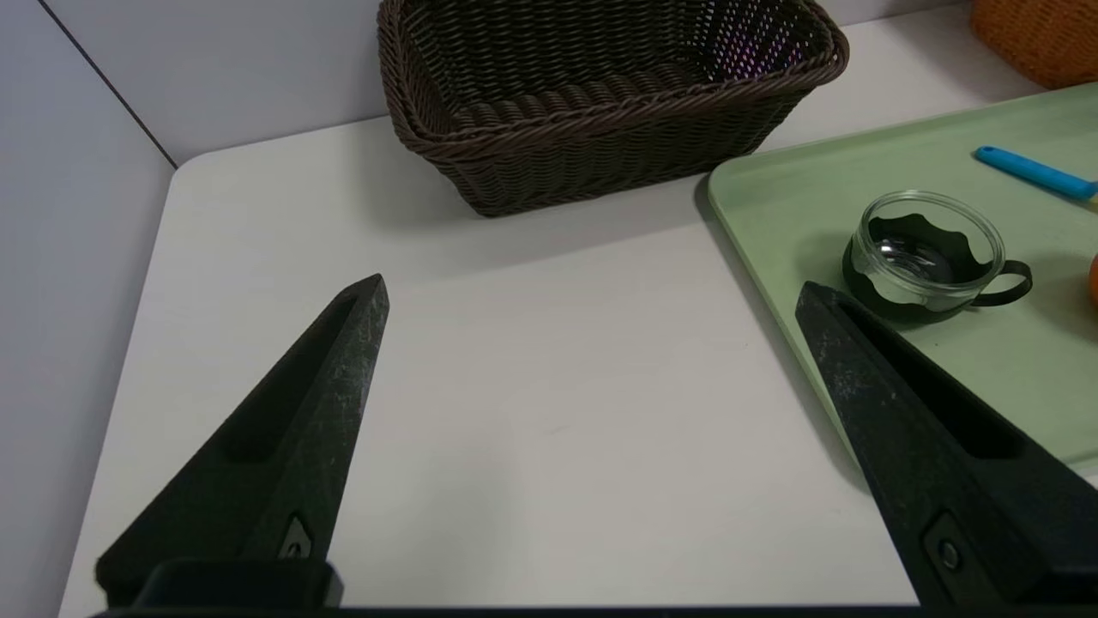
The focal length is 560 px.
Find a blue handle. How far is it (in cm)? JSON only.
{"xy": [1019, 166], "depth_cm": 39.5}
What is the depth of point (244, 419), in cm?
8.0
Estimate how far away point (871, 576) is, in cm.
26.3
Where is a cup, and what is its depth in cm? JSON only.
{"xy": [924, 258], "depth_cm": 35.0}
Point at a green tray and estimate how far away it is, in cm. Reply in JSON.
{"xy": [791, 196], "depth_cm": 40.8}
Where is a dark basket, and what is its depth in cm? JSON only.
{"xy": [607, 118], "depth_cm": 32.4}
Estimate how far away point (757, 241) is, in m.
0.39
